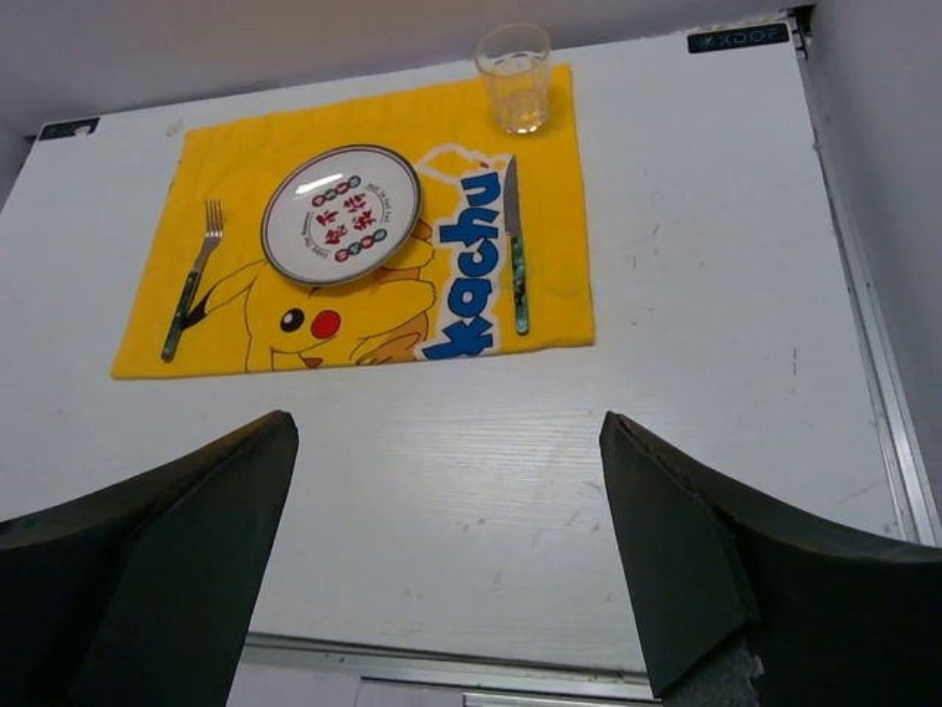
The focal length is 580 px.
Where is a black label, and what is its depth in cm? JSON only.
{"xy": [760, 36], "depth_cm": 66.9}
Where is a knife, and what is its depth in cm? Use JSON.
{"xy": [511, 190], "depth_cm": 64.9}
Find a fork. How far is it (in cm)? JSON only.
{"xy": [214, 209], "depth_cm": 74.9}
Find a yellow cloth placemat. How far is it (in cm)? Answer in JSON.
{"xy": [398, 317], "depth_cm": 61.6}
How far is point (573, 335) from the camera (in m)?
0.561
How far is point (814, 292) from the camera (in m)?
0.527
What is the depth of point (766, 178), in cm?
58.7
